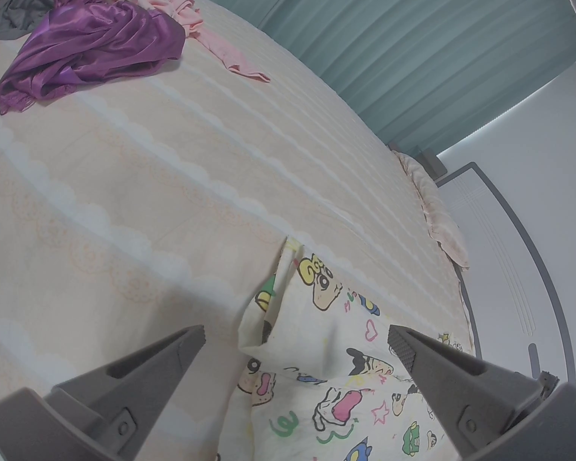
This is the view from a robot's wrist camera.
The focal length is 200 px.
From the camera's point of view, how much farther is pixel (473,275) than pixel (162,252)? Tell me briefly.

25.3 inches more distance.

Please estimate how far pixel (162,252) lies from pixel (473,275). Tell me briefly.

About 48.5 inches apart.

Which one is farther, camera-wise: pixel (133,151) or pixel (460,130)? Answer in a sentence.

Pixel (460,130) is farther.

How much farther from the camera is pixel (381,222) than pixel (223,320)? Tell me briefly.

Looks like 9.4 inches.

From the camera, how far is pixel (143,210)? Answer in a sentence.

I'd say 4.2 inches.

